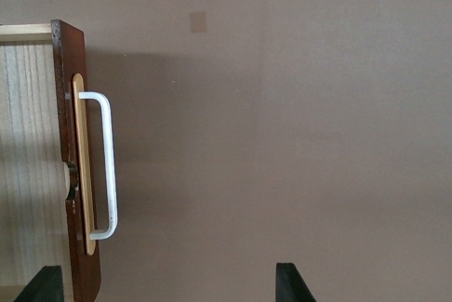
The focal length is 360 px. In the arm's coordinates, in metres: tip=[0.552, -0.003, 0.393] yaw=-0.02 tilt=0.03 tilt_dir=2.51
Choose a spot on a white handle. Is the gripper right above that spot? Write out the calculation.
White handle: at (99, 234)
Where the gripper would land: (191, 133)
Gap right in the picture ~ -0.104 m
Gap up in the picture ~ -0.097 m
Picture right, in the arm's axes = (cos(yaw), sin(yaw)) = (cos(-0.02), sin(-0.02)) = (1.000, -0.020)
Picture up, in the arm's axes = (-sin(yaw), cos(yaw)) = (0.020, 1.000)
Move = gap right * picture right + gap up * picture up = -0.104 * (1.000, -0.020) + (-0.097) * (0.020, 1.000) = (-0.106, -0.095) m
Goal = tip + move = (0.552, -0.003) + (-0.106, -0.095) = (0.446, -0.098) m
Distance to move = sqrt((-0.106)**2 + (-0.095)**2) = 0.142 m
Lined up (within 0.02 m)? 0.142 >= 0.02, so no
